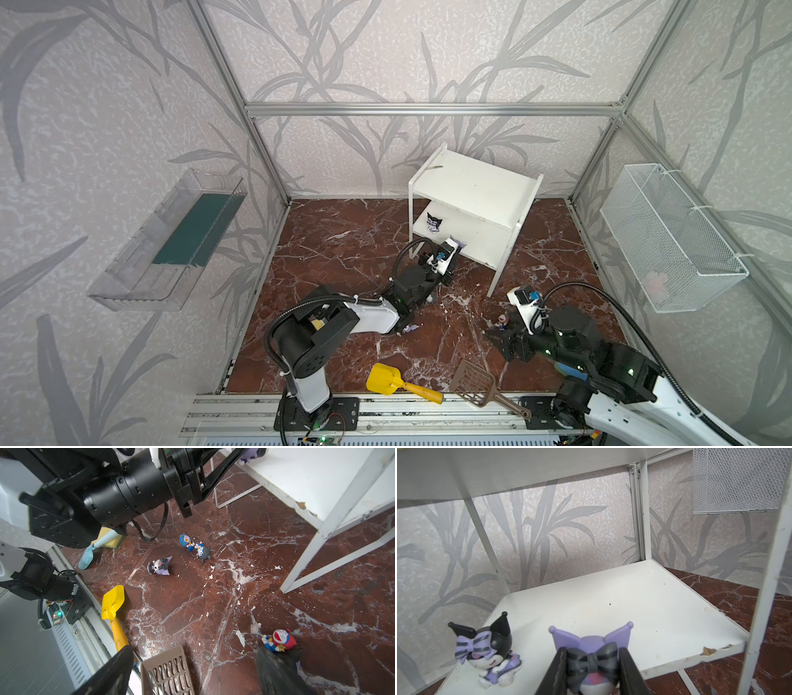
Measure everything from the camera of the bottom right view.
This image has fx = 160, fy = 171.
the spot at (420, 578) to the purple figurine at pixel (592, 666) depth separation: 26.7cm
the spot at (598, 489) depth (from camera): 57.8cm
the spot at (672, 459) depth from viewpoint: 53.0cm
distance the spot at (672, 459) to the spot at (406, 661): 89.4cm
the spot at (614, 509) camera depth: 64.2cm
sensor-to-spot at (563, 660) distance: 8.3cm
